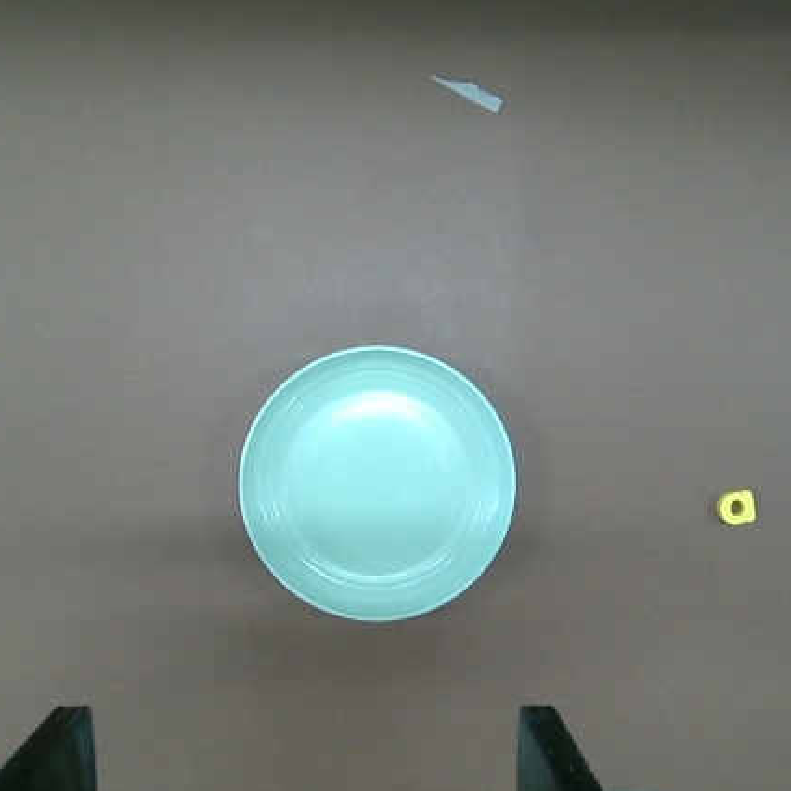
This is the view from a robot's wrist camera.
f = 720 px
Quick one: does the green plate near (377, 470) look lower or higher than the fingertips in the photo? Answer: Higher.
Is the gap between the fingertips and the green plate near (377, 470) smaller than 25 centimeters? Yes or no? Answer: No.
